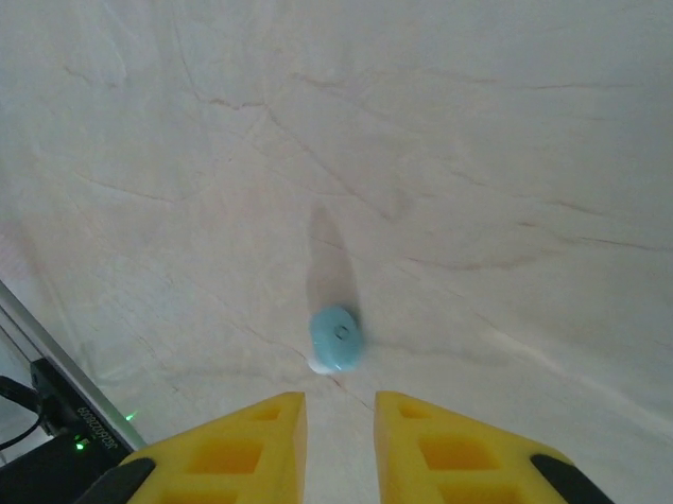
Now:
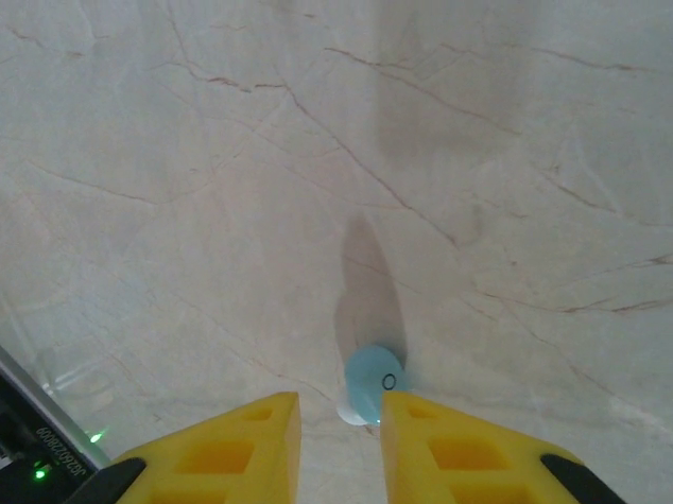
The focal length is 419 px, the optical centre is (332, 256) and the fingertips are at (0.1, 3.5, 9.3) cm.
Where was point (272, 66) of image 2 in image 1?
[254, 89]
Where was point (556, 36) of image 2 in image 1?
[441, 59]
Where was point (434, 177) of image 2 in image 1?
[369, 169]
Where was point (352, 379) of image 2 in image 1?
[320, 336]
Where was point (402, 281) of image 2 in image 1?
[353, 253]
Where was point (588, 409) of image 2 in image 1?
[491, 348]
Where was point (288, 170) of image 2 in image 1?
[267, 169]
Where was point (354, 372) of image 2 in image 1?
[321, 331]
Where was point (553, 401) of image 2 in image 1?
[466, 344]
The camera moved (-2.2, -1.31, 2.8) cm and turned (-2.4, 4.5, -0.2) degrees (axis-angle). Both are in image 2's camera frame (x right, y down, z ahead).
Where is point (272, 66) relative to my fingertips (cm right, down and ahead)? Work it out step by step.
In image 1: (254, 89)
Lens distortion: small
Without the rotation = (254, 89) rotated by (2.4, -4.5, 0.2) degrees = (218, 65)
Disparity in x = 218 - 272 = -54 px
Pixels from centre = 218 - 332 = -114 px
Depth = (focal length * move right - pixels from centre * move ahead) / disparity = (419 * (-2.2) - (-114) * 2.8) / (-54) = (-921.8 - (-319.2)) / (-54) = -602.6 / (-54) = 11.2 cm
Right of the camera = (x - centre x) * depth / focal length = (272 - 332) * 11.2 / 419 = -1.6 cm
Down from the camera = (y - centre y) * depth / focal length = (66 - 256) * 11.2 / 419 = -5.1 cm
Offset = (right, down, depth) - fingertips = (-1.6, -5.1, 11.2) - (0.1, 3.5, 9.3) = (-1.7, -8.6, 1.9) cm
Between the fingers? no
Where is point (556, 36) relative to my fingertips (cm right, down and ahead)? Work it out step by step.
In image 1: (441, 59)
Lens distortion: small
Without the rotation = (441, 59) rotated by (2.4, -4.5, 0.2) degrees = (409, 41)
Disparity in x = 409 - 556 = -147 px
Pixels from centre = 409 - 332 = 77 px
Depth = (focal length * move right - pixels from centre * move ahead) / disparity = (419 * (-2.2) - 77 * 2.8) / (-147) = (-921.8 - 215.6) / (-147) = -1137.4 / (-147) = 7.7 cm
Right of the camera = (x - centre x) * depth / focal length = (556 - 332) * 7.7 / 419 = 4.1 cm
Down from the camera = (y - centre y) * depth / focal length = (36 - 256) * 7.7 / 419 = -4.0 cm
Offset = (right, down, depth) - fingertips = (4.1, -4.0, 7.7) - (0.1, 3.5, 9.3) = (4.0, -7.5, -1.6) cm
Between the fingers? no
